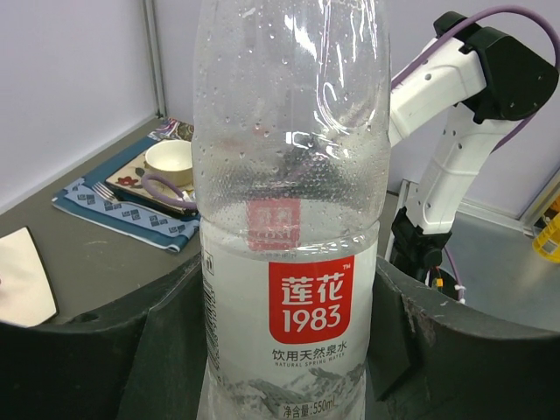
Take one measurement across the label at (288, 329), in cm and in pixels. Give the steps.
Physical size ~ 5.0 cm
Edge pixels: (206, 325), (368, 333)
Size in the image = sqrt((368 - 206)**2 + (333 - 325)**2) = 162 px
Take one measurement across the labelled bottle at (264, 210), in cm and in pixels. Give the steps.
Physical size ~ 5.1 cm
Edge pixels: (199, 210), (381, 210)
Size in the image = 381 - 199 = 182 px
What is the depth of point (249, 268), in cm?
8.6
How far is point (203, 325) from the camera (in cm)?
11.8
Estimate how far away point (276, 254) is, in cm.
8.4
